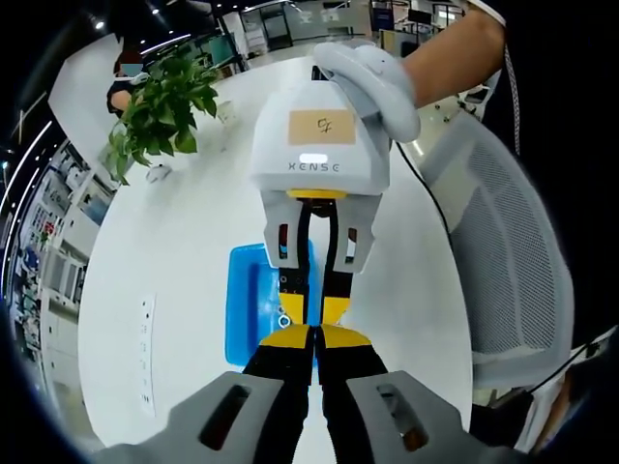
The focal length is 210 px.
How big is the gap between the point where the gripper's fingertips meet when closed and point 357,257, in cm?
6.1

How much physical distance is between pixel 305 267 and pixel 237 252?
163mm

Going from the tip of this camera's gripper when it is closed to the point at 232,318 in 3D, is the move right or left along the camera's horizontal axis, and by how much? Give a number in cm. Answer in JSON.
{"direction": "left", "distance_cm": 11.4}

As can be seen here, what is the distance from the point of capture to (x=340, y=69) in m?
0.067

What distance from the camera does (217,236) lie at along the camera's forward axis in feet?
1.212

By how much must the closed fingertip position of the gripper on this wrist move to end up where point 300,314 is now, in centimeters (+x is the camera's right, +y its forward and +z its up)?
(-1.5, 4.7, -1.0)

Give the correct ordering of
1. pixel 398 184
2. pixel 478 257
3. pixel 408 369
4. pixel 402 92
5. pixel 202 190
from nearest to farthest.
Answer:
1. pixel 402 92
2. pixel 408 369
3. pixel 478 257
4. pixel 398 184
5. pixel 202 190

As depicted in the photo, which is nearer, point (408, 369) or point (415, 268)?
point (408, 369)

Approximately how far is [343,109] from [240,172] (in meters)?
0.436

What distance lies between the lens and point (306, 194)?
0.088 m

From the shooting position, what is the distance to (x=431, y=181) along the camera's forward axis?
0.362 meters

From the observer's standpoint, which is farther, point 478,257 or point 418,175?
point 418,175

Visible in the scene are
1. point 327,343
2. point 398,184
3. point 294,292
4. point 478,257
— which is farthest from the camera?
point 398,184

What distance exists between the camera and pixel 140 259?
379 mm

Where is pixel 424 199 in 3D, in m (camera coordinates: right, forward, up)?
(0.203, 0.336, 0.062)

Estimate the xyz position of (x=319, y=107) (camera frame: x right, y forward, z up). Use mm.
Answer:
(2, 71, 50)

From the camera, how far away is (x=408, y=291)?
26.5 cm

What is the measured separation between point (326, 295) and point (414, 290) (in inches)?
6.89

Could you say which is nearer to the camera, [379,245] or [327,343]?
[327,343]

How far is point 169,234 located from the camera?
0.399 meters

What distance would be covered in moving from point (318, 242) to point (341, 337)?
24.1 centimetres

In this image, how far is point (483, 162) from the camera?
242mm

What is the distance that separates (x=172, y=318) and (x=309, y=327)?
33.5 centimetres

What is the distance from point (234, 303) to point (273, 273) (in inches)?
3.11

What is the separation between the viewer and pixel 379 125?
89 millimetres

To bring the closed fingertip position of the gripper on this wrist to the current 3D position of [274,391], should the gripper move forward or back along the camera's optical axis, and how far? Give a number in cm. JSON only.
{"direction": "back", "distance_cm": 6.8}

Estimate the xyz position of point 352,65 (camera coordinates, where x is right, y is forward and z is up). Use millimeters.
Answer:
(16, 63, 70)
